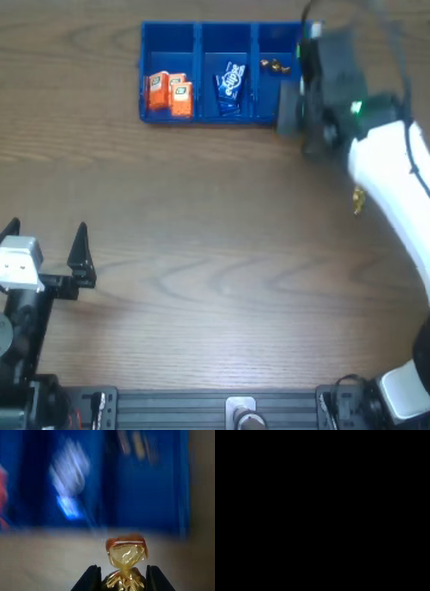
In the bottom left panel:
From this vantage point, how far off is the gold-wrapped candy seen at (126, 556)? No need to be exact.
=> 9 cm.
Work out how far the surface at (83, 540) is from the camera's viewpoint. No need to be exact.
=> 29 cm.
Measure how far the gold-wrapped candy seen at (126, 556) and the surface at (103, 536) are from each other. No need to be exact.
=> 20 cm.
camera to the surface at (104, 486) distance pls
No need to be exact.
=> 27 cm.
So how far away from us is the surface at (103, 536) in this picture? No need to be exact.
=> 29 cm.
